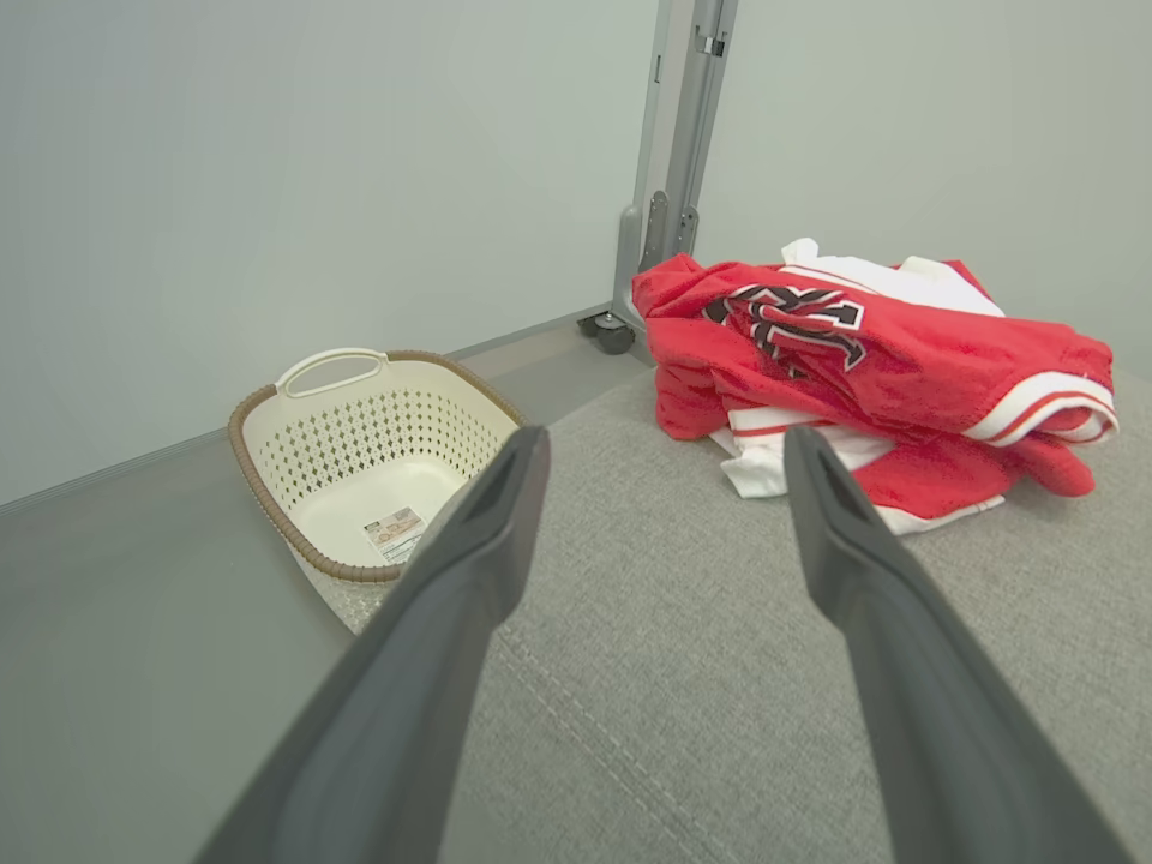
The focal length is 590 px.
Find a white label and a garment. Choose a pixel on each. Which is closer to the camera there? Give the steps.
White label: pixel (393, 535), depth ~ 65.7 cm
Garment: pixel (947, 391), depth ~ 23.5 cm
Compare the depths: 23.5 < 65.7
Closer: garment
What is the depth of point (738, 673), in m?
0.213
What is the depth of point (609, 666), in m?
0.217
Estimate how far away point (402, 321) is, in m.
0.740
